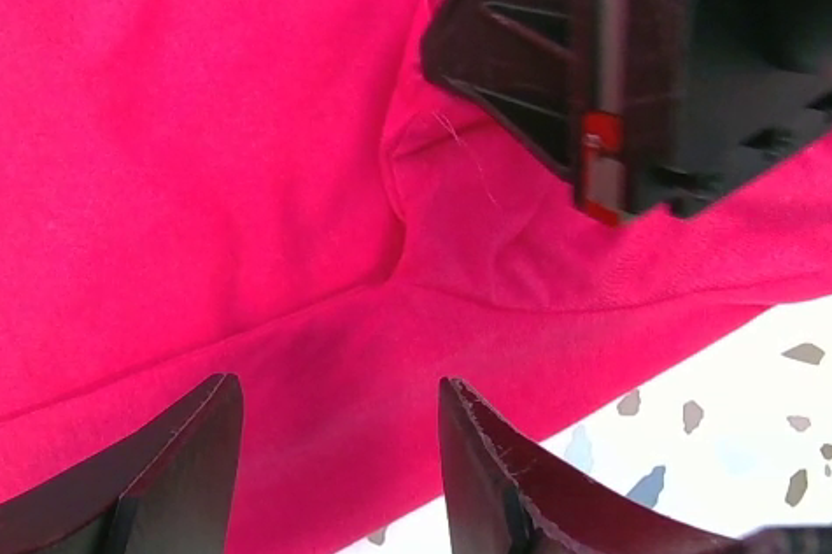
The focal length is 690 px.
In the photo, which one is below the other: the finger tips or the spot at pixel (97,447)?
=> The spot at pixel (97,447)
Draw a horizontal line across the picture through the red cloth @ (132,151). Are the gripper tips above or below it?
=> Below
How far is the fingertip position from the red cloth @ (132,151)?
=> About 0.092 m
